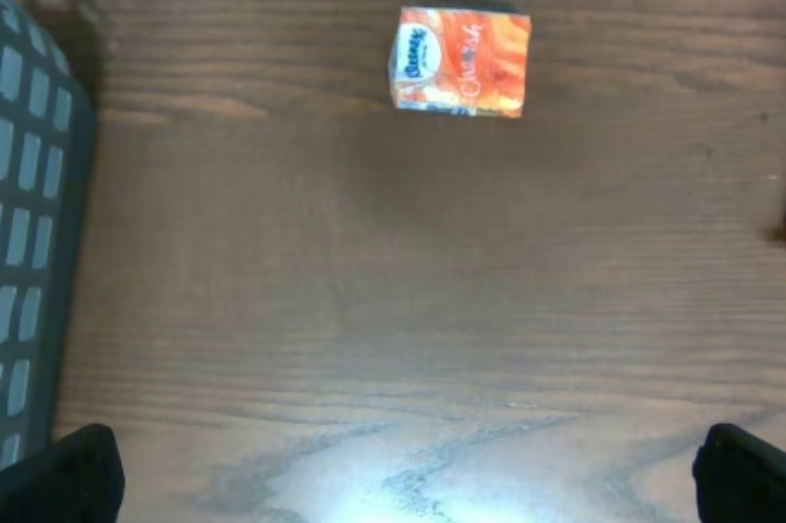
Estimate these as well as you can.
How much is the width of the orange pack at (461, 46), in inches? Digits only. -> 2.9
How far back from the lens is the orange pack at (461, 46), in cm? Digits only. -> 32.8
